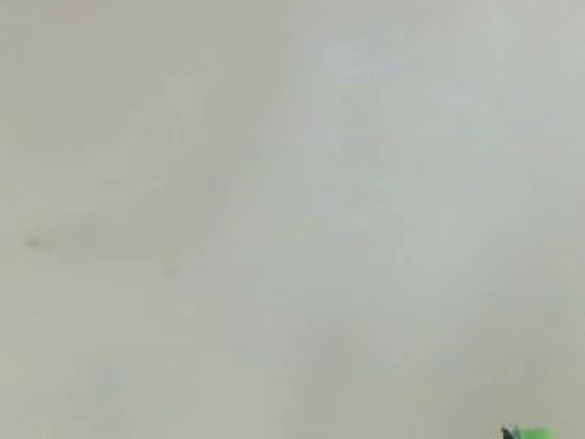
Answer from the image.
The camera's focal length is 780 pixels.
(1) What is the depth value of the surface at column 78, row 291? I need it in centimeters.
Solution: 43.4
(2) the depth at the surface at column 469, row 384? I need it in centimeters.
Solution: 37.9
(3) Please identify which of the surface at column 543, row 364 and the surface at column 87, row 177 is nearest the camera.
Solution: surface at column 543, row 364
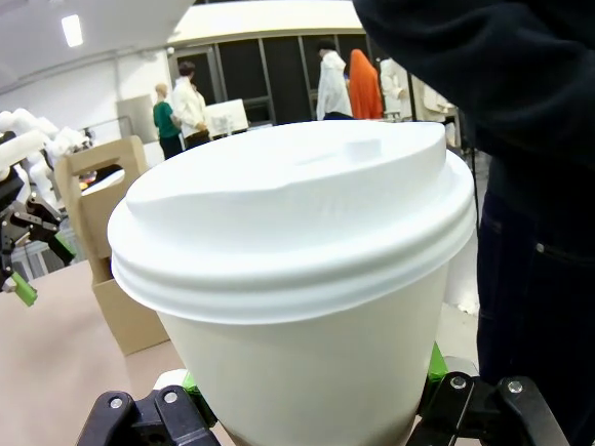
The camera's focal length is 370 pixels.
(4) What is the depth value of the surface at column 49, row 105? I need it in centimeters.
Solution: 487.0
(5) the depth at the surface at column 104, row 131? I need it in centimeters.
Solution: 535.6
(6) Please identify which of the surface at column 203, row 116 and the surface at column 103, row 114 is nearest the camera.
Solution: surface at column 203, row 116
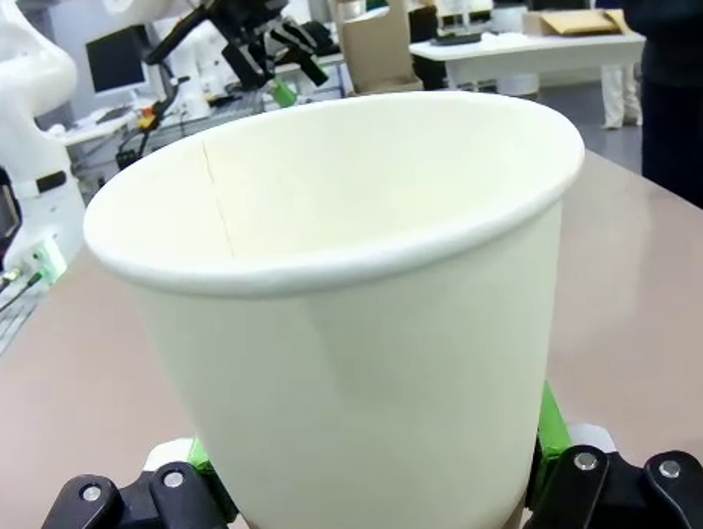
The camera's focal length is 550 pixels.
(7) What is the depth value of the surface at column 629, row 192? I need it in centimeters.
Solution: 46.0
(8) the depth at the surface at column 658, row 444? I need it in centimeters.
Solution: 21.3
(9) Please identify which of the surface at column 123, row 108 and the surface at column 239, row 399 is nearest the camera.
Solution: surface at column 239, row 399
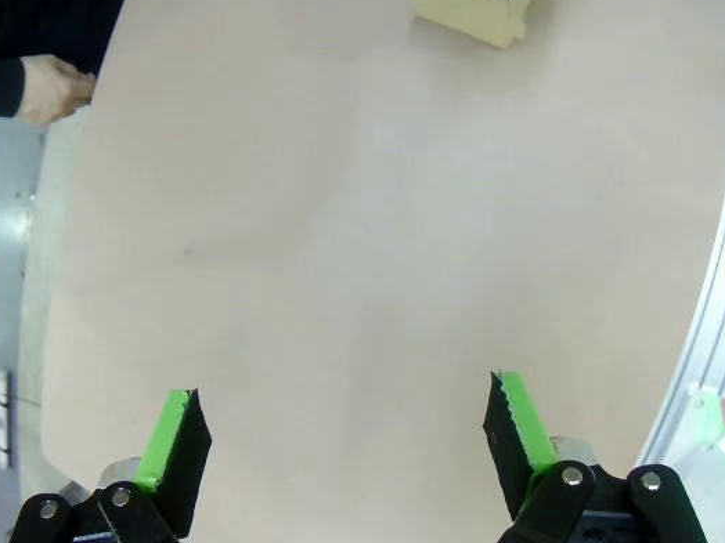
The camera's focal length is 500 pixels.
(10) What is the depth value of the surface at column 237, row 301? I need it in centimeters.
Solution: 43.0
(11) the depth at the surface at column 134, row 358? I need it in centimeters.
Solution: 46.2
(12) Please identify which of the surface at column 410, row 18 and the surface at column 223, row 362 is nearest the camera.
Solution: surface at column 410, row 18
